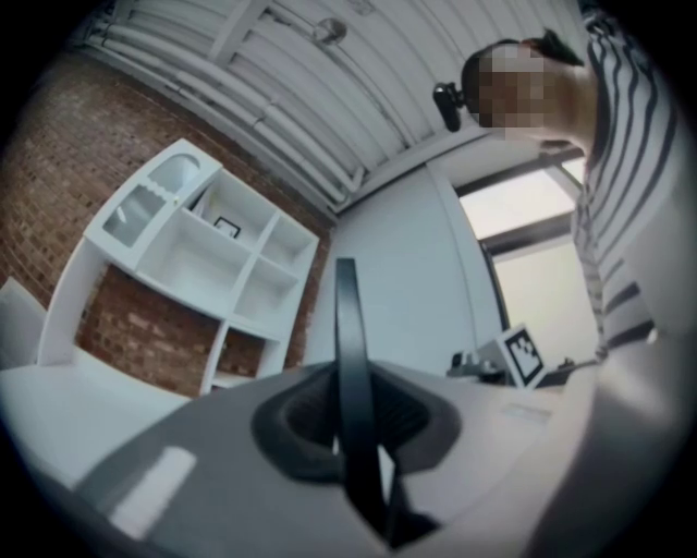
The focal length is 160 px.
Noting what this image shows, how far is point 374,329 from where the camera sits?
0.830m

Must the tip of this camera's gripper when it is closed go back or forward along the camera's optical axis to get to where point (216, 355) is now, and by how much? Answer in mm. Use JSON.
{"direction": "forward", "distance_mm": 376}

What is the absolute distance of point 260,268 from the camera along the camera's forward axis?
824mm

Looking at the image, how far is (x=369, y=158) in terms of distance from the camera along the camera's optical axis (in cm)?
144.0

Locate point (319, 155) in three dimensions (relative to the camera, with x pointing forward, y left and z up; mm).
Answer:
(1082, 237, 953)

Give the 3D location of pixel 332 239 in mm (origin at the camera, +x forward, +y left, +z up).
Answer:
(1653, 181, 406)

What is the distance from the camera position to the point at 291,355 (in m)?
1.017

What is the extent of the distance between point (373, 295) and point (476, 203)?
113.1cm

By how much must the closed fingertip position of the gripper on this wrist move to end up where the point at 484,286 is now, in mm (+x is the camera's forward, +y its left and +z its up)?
(440, -525, 24)

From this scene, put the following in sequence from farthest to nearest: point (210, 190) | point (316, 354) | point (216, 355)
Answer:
point (316, 354) → point (210, 190) → point (216, 355)

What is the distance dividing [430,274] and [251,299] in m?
0.986

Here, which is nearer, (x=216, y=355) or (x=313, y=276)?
(x=216, y=355)

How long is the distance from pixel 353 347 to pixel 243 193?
3.378 ft

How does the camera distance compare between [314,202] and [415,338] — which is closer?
[415,338]

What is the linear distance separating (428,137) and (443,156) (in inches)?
12.85

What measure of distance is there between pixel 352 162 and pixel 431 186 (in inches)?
35.36

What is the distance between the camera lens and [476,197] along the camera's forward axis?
3.534ft

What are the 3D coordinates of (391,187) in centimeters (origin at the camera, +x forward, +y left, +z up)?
(142.1, -39.1, 86.3)

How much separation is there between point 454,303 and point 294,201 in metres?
1.479

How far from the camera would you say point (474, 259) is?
0.621m

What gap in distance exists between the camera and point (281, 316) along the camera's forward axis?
838 millimetres

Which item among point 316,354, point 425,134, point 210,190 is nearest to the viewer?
point 210,190

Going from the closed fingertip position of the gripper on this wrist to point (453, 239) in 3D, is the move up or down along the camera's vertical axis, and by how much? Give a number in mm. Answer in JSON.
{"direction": "up", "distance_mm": 261}

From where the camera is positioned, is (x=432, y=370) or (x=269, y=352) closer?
(x=432, y=370)

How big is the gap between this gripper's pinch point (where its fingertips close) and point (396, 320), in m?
0.713

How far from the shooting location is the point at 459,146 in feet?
3.283

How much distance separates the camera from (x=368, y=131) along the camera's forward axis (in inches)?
46.90
